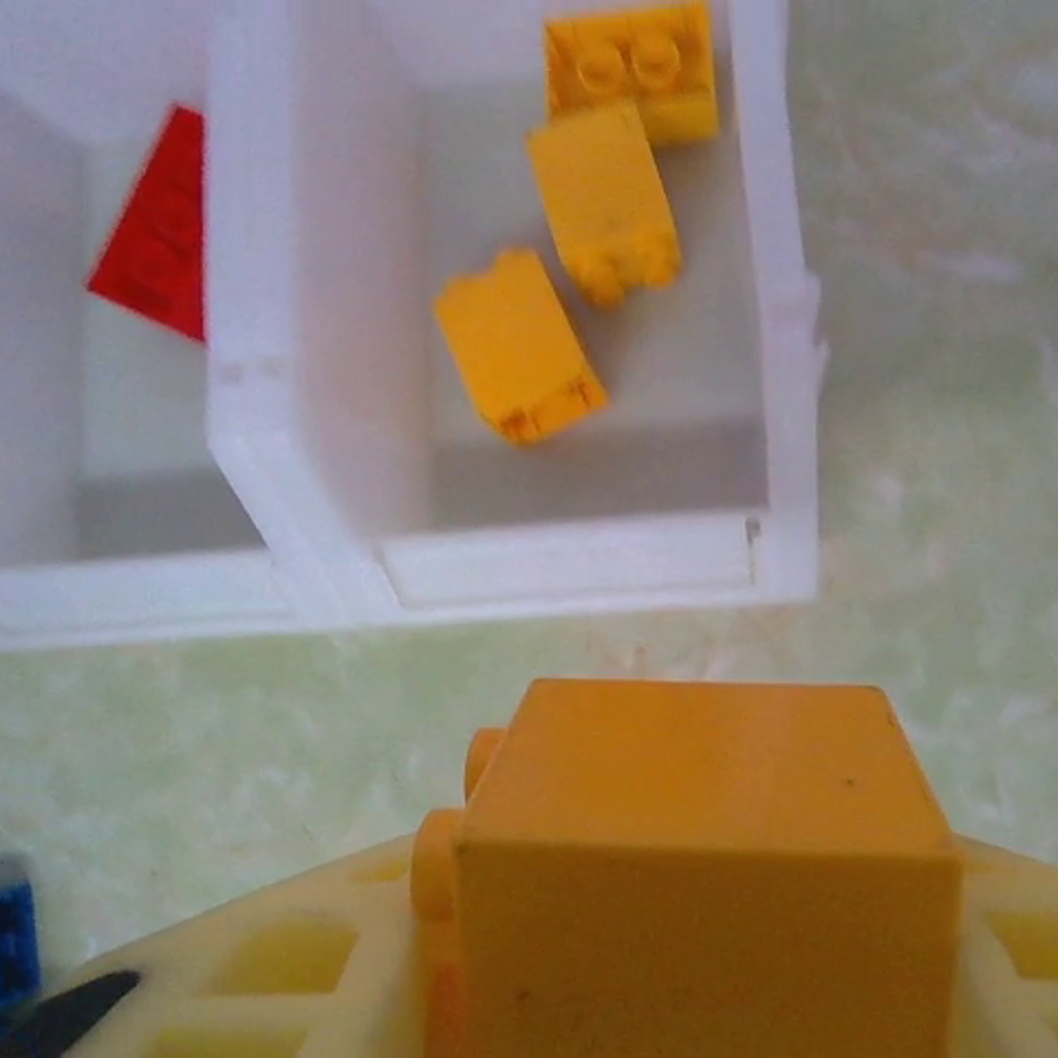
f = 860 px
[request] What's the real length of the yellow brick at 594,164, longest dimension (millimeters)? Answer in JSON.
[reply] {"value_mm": 47}
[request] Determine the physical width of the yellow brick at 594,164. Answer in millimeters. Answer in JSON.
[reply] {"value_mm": 31}
